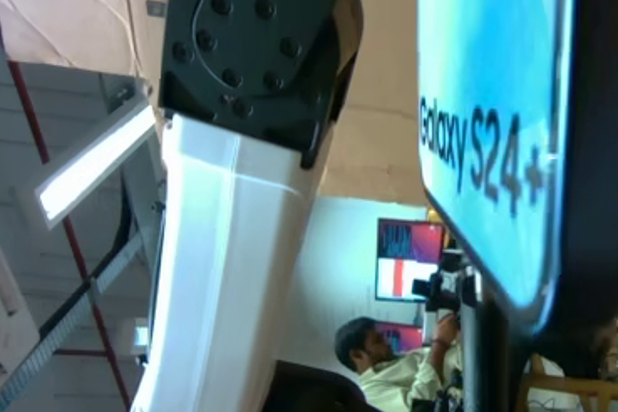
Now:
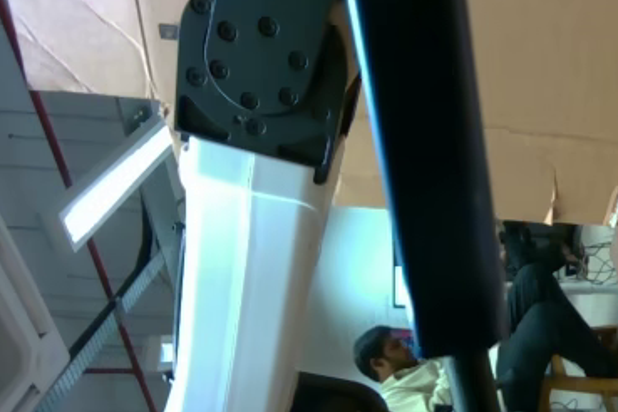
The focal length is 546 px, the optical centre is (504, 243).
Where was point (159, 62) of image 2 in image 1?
[145, 39]
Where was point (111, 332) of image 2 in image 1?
[84, 313]
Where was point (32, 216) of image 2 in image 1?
[6, 191]
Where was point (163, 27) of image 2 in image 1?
[150, 4]
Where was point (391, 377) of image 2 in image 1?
[369, 370]
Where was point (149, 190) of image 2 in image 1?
[130, 170]
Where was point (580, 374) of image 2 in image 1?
[559, 373]
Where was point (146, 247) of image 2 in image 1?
[124, 227]
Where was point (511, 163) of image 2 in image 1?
hidden
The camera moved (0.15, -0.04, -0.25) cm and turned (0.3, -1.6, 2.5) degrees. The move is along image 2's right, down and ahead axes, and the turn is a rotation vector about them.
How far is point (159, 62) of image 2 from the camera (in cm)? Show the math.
Match in image 1: (145, 39)
Lens distortion: small
Without the rotation = (145, 39) rotated by (-0.3, 1.6, -2.5) degrees = (159, 61)
Disparity in y = 61 - 62 = -1 px, too small to triangulate
Depth by eye: about 66.5 cm
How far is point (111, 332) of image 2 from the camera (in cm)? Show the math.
Match in image 1: (84, 313)
Lens distortion: small
Without the rotation = (84, 313) rotated by (-0.3, 1.6, -2.5) degrees = (111, 332)
Disparity in x = 111 - 111 = 0 px, too small to triangulate
Depth by eye: about 307.2 cm
